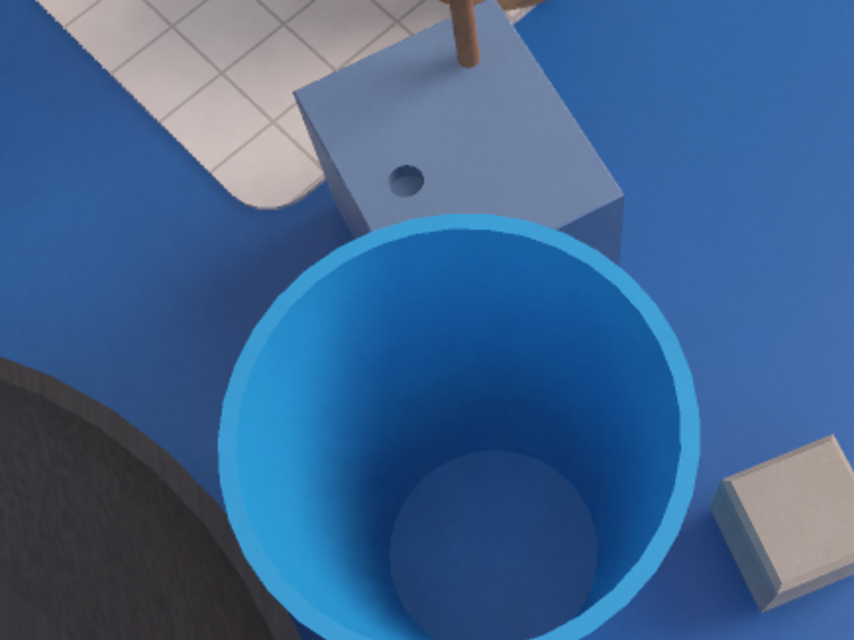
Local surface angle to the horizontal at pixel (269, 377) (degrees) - 83°
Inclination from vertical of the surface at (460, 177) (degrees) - 90°
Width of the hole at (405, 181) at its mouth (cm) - 0.8 centimeters
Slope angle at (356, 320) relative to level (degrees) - 83°
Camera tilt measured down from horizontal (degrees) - 65°
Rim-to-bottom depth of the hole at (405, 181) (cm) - 0.4 centimeters
